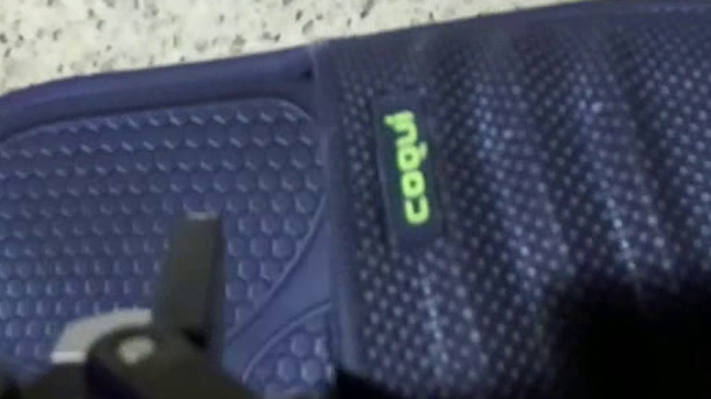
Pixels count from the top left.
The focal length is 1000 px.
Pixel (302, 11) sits 26.1 centimeters from the camera.
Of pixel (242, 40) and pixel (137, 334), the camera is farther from pixel (242, 40).
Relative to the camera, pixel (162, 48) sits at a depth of 26.6 centimeters.
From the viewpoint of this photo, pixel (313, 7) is 26.1 centimeters away.
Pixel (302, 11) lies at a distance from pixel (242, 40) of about 1.8 centimeters.
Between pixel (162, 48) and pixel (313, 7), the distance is 4.3 centimeters.
